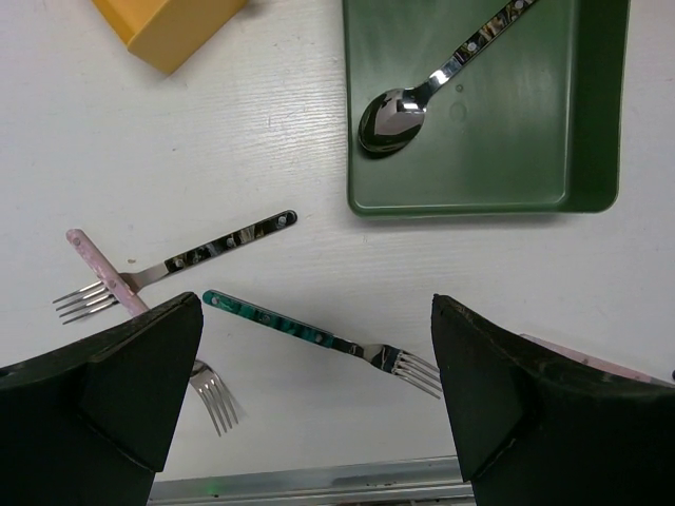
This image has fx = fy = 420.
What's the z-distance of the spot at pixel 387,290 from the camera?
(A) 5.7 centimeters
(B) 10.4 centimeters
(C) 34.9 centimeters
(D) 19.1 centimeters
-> (C)
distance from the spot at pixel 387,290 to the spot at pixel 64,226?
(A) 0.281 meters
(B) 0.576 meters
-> (A)
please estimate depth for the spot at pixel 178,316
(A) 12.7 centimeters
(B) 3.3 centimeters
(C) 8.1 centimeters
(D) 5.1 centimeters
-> (A)
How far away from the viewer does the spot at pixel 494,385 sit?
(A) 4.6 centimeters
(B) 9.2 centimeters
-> (B)
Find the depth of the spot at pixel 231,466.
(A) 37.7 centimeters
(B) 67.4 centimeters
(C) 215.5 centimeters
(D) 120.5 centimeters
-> (A)
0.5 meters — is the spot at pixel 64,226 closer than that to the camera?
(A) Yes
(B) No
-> (A)
